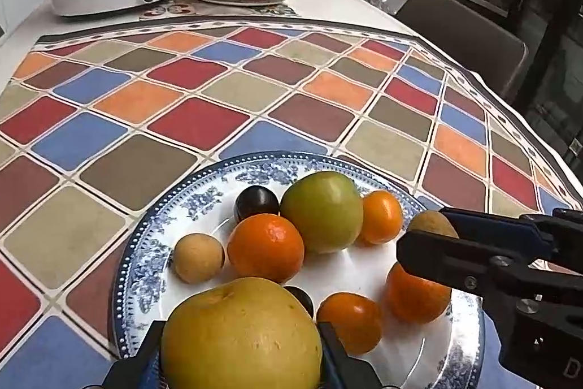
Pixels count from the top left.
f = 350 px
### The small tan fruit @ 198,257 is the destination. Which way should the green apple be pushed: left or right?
left

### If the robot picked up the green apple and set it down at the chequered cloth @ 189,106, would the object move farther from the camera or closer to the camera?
farther

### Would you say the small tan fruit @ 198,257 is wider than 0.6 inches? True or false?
true

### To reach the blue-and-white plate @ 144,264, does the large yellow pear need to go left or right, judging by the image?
left

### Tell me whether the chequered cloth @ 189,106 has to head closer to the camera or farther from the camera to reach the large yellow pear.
closer

